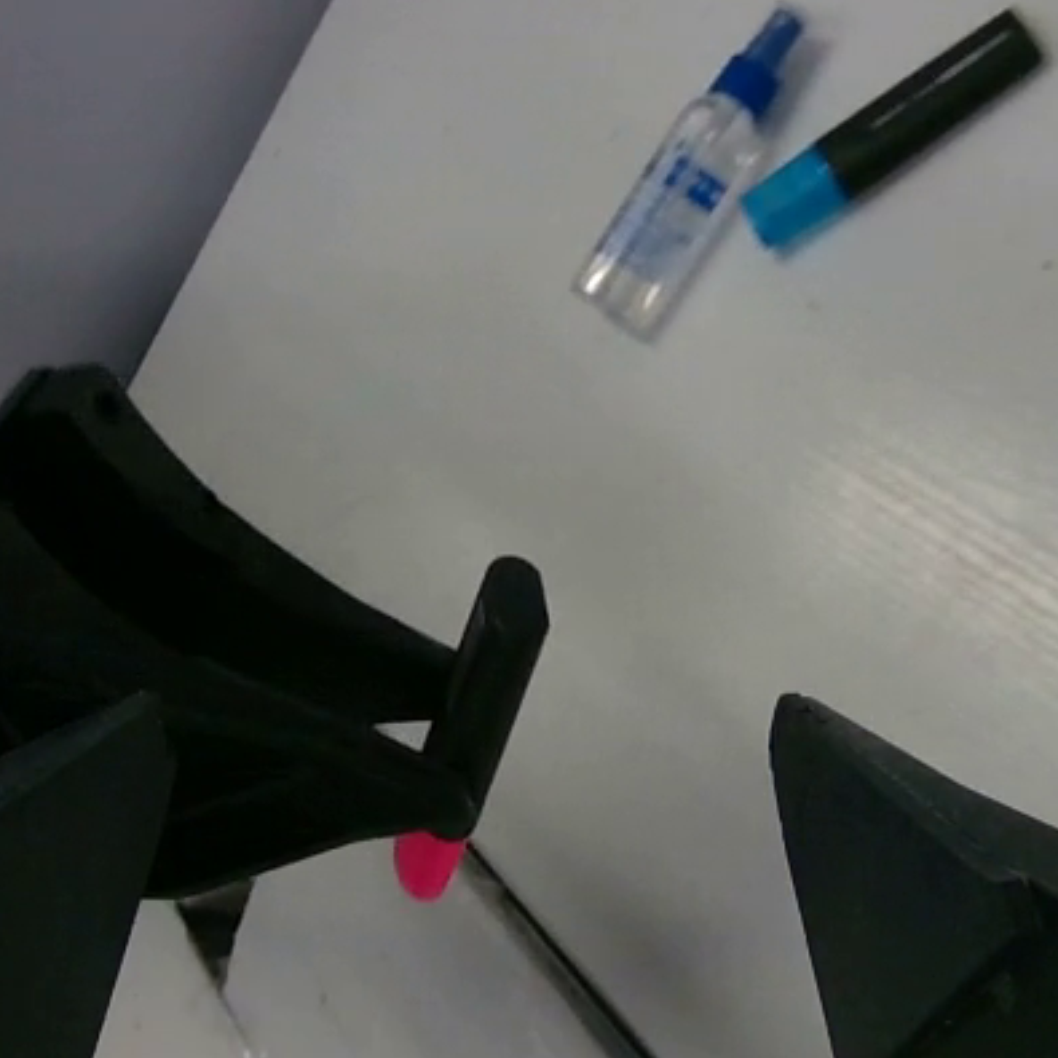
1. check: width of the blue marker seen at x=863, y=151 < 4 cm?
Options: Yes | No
Yes
